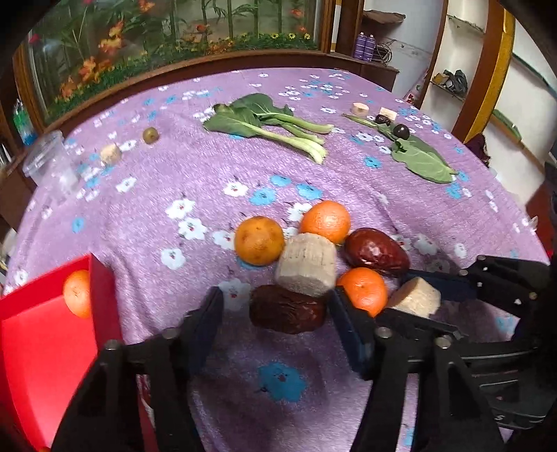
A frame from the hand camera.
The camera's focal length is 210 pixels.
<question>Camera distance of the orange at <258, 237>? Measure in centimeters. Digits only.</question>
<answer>13.0</answer>
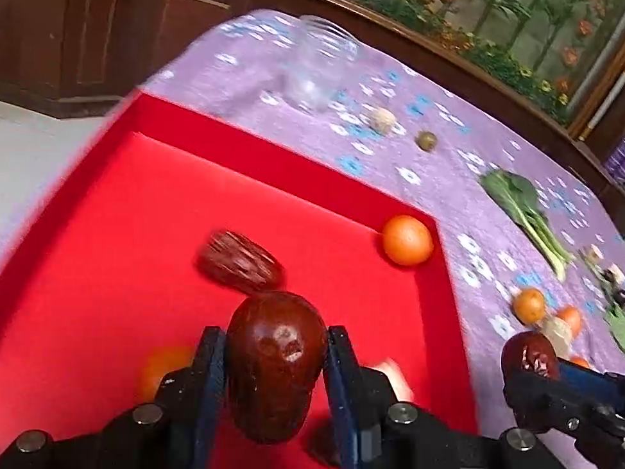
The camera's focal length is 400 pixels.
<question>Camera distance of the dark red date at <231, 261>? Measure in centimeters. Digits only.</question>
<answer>19.1</answer>
